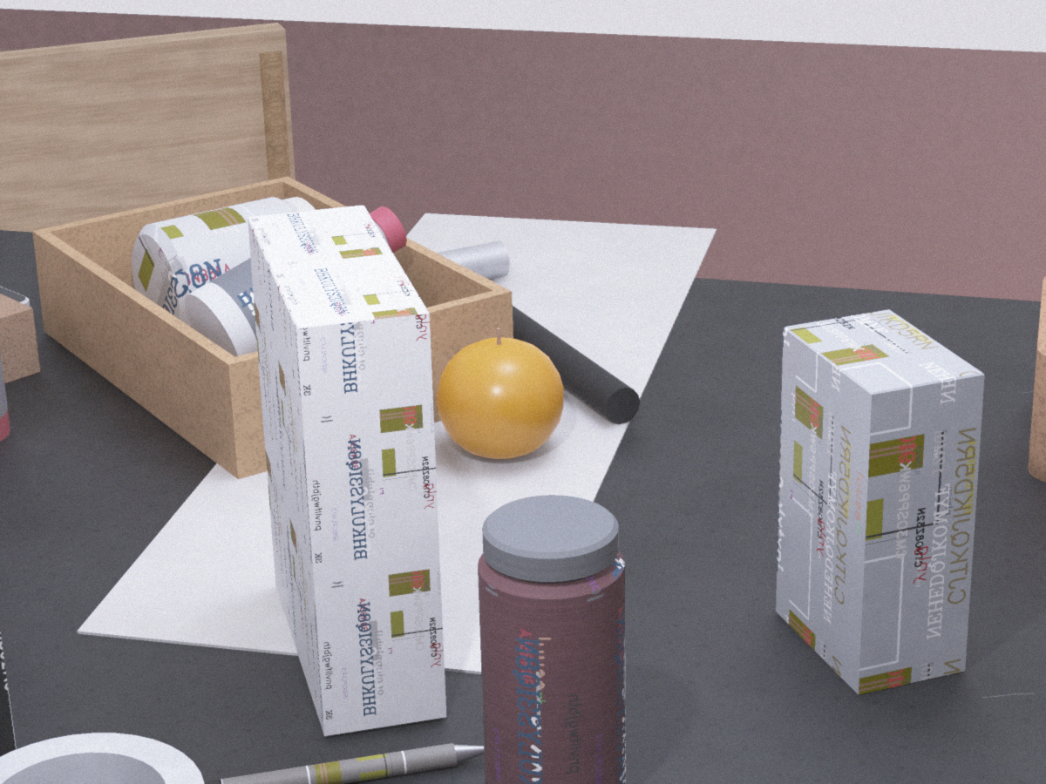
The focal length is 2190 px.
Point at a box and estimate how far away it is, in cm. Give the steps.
Location: (350, 466)
Endpoints: (333, 208), (373, 728)
Size in the image = √((373 - 333)² + (728 - 208)²) = 522 px
True size ≈ 26.1 cm
Depth = focal length × true size / size in the image = 2190 × 26.1 / 522 = 109.5 cm
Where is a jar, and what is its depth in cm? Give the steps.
Location: (553, 643)
Endpoints: (481, 640), (624, 639)
Size in the image = √((624 - 481)² + (640 - 639)²) = 143 px
True size ≈ 6.3 cm
Depth = focal length × true size / size in the image = 2190 × 6.3 / 143 = 96.5 cm
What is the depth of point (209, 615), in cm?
116.5
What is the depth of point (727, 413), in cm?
139.5
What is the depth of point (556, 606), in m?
0.931
